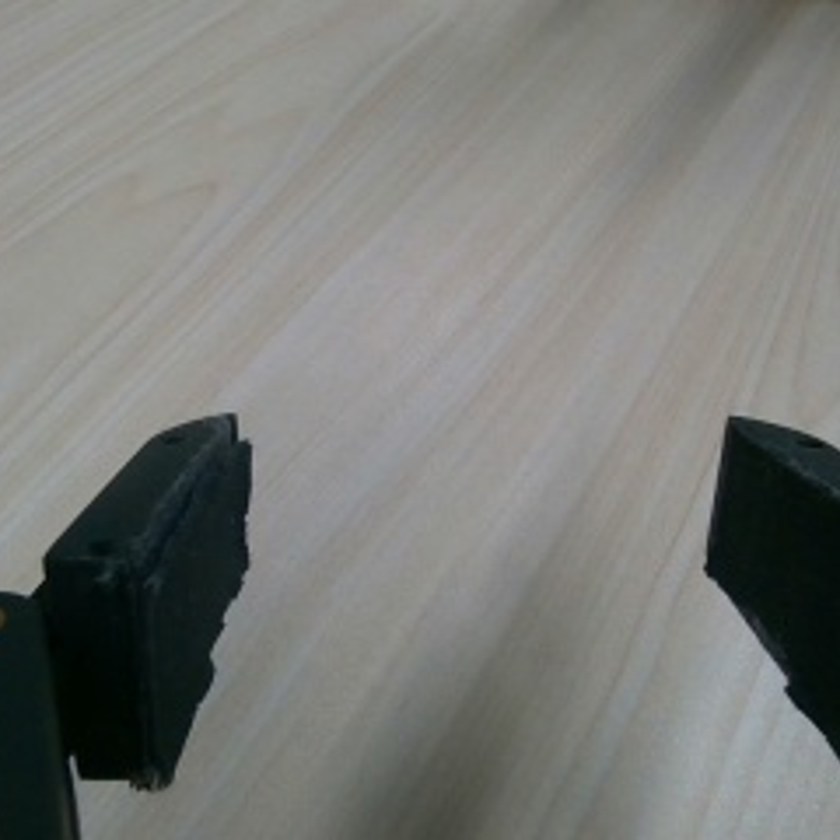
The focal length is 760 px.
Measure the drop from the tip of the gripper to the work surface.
~5.0 cm
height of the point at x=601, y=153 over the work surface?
~0.0 cm
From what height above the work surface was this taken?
~14.9 cm
